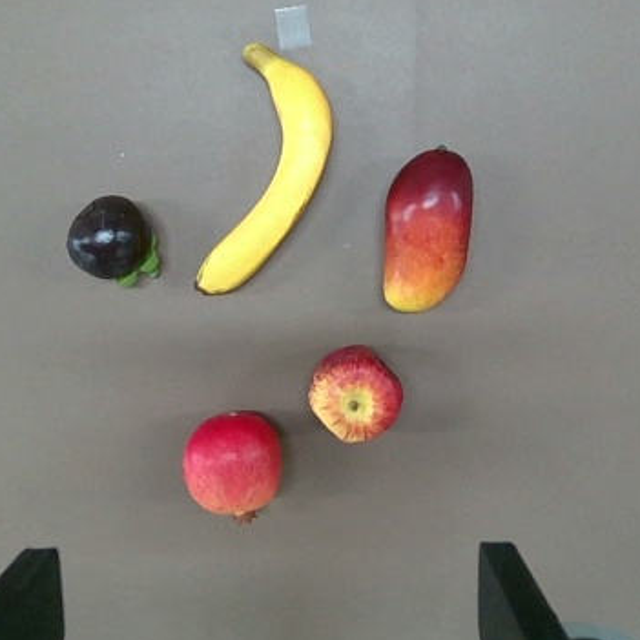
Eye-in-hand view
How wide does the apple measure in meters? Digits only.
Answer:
0.068
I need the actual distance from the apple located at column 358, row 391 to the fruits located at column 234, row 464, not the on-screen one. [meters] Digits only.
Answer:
0.107
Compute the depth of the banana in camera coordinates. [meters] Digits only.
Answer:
0.508
